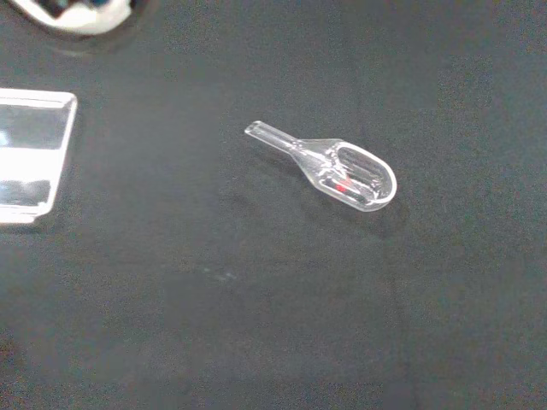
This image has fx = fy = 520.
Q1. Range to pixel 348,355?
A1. Relative to the camera, pixel 348,355 sits at a depth of 288mm.

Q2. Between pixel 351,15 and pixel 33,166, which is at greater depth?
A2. As for pixel 351,15 and pixel 33,166, the farther away is pixel 351,15.

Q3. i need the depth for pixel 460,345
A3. Pixel 460,345 appears at a camera distance of 299mm.

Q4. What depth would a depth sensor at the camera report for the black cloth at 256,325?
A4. Measured from the camera, the black cloth at 256,325 is 291mm away.

